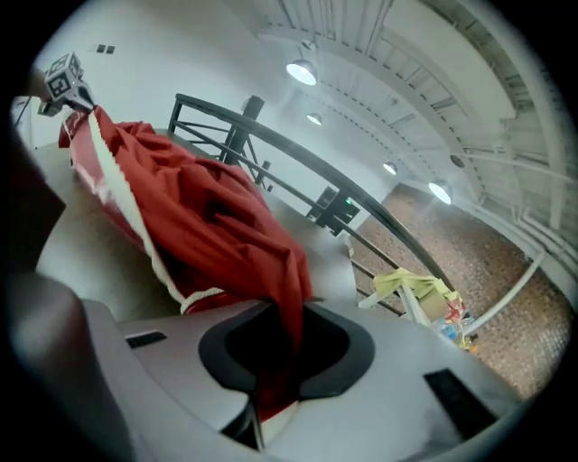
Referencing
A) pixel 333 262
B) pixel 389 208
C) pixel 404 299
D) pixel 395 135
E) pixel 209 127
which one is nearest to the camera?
pixel 333 262

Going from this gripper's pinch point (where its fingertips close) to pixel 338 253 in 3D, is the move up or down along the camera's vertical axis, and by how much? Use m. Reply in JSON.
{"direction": "down", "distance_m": 0.046}

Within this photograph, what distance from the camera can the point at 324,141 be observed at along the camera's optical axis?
4.70 meters

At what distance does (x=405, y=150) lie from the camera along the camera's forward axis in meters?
2.95

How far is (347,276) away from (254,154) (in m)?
2.71

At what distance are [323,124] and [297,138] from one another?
1144mm

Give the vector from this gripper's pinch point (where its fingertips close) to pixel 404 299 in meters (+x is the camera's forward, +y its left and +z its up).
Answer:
(0.506, -0.685, -0.373)

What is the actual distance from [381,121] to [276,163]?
395.2cm

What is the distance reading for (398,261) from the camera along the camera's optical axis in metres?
3.15

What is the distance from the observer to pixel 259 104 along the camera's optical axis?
143.9cm

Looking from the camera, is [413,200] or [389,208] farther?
[389,208]

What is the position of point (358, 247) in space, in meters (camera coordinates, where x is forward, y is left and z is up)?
(5.251, -2.855, -0.840)

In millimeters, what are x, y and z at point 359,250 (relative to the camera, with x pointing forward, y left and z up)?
(5101, -2819, -928)

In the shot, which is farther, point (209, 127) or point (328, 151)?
point (328, 151)

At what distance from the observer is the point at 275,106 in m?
3.73

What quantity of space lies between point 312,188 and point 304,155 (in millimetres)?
5253

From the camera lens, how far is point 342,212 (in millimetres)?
6201

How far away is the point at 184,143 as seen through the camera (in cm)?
51.6

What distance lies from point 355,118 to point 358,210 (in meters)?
3.87

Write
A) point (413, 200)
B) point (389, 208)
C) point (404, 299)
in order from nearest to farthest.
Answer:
point (404, 299) → point (413, 200) → point (389, 208)

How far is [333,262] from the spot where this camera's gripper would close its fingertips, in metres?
0.38

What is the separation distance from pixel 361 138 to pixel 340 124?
0.97 meters

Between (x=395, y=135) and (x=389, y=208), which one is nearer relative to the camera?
(x=395, y=135)

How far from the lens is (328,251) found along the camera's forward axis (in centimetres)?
47.9

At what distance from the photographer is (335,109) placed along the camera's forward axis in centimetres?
398.5

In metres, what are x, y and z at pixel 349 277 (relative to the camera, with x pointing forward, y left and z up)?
(0.418, -0.197, -0.167)

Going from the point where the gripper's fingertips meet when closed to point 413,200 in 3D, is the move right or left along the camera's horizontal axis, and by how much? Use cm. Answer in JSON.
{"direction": "right", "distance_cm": 422.1}
